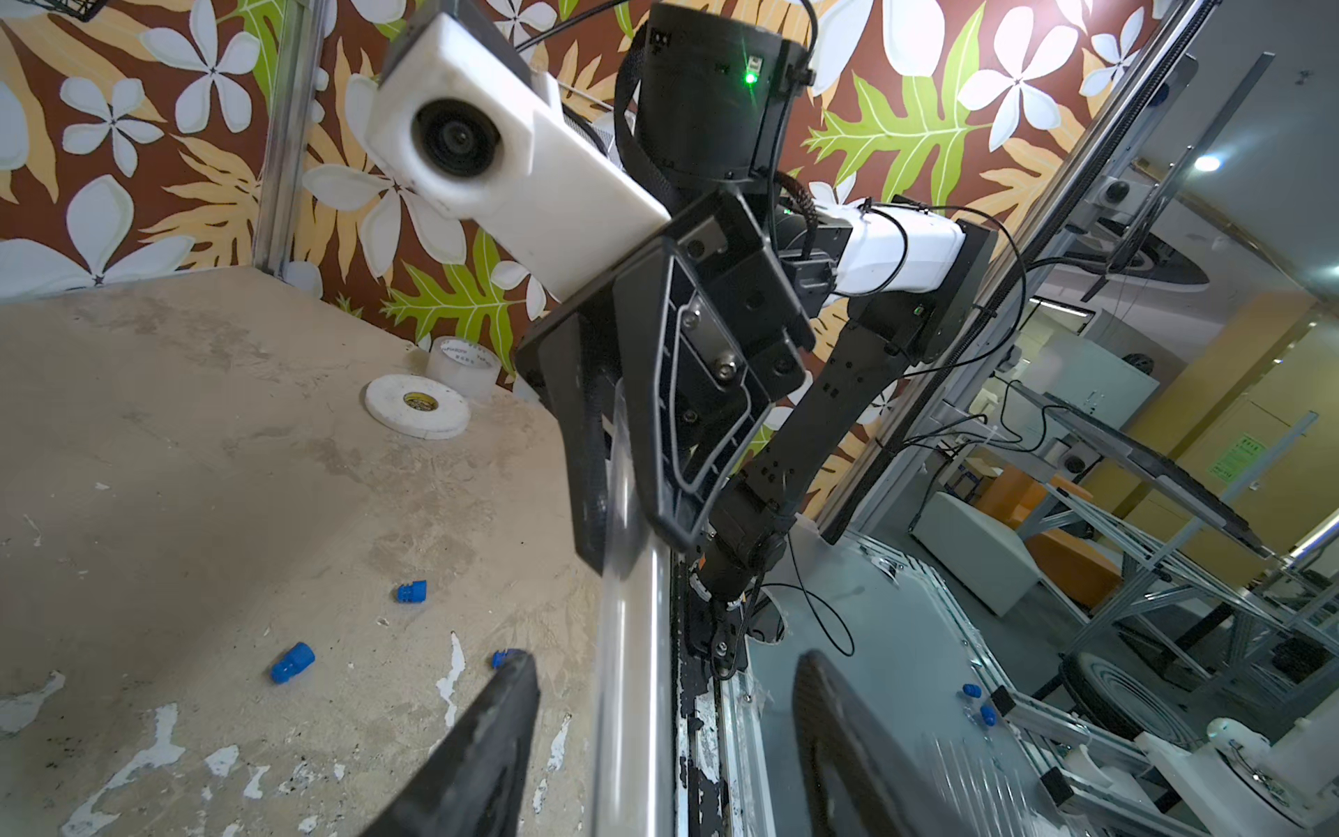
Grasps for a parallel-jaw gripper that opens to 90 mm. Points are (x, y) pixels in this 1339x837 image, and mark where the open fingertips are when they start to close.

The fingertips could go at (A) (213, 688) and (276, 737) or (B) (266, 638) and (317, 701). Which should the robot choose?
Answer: B

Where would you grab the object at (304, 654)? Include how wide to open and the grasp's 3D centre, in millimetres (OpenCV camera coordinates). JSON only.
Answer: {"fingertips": [[271, 653], [311, 686]], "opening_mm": 35, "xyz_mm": [-249, 160, 310]}

